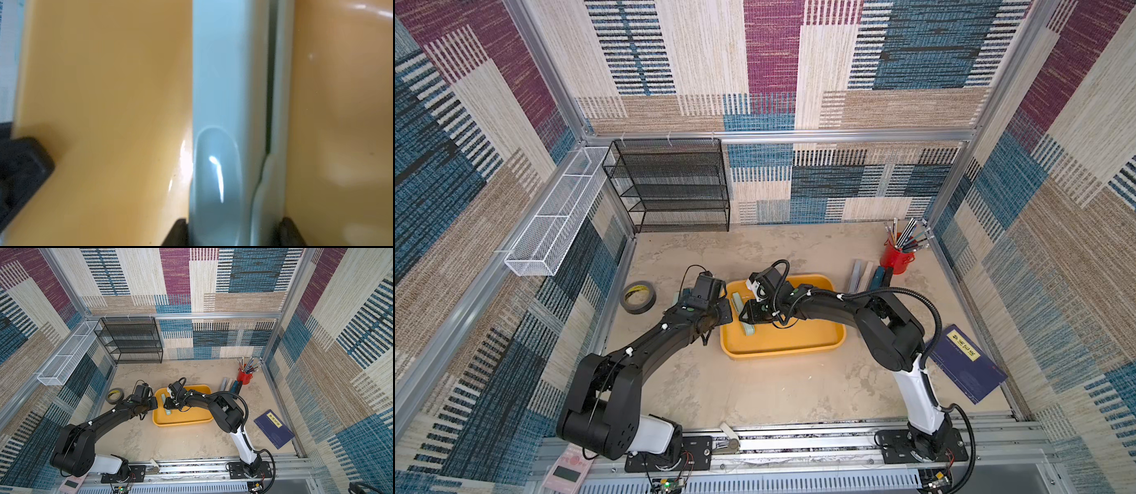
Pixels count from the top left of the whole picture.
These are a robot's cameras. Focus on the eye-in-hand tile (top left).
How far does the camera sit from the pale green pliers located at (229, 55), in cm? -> 6.9
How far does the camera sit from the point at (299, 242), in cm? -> 8.0
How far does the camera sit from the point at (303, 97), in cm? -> 9.0
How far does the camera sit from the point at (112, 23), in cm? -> 9.5
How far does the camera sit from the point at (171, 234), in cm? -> 8.9
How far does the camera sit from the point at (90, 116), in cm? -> 11.3
